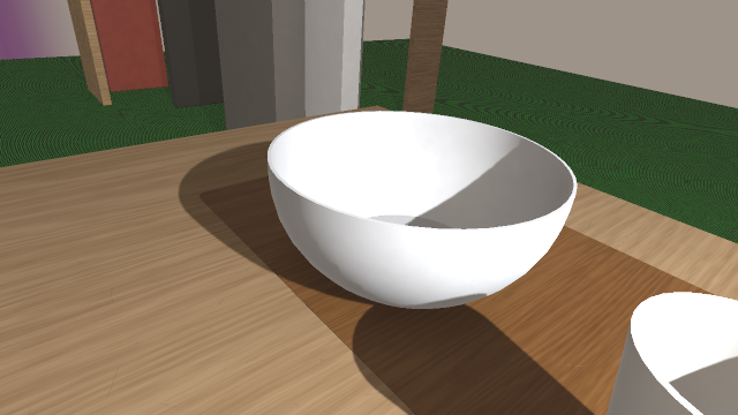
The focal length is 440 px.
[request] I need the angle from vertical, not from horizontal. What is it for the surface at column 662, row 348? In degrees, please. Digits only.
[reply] 7
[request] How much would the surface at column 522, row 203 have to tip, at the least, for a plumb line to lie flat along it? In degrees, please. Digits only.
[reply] 23
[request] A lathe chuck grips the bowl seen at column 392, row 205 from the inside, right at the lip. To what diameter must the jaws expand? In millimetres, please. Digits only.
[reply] 227
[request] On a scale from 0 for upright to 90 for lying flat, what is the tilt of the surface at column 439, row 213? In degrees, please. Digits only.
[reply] 47
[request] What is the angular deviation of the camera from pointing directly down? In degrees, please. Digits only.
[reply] 62
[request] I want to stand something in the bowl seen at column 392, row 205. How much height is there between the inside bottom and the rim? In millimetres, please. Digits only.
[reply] 94
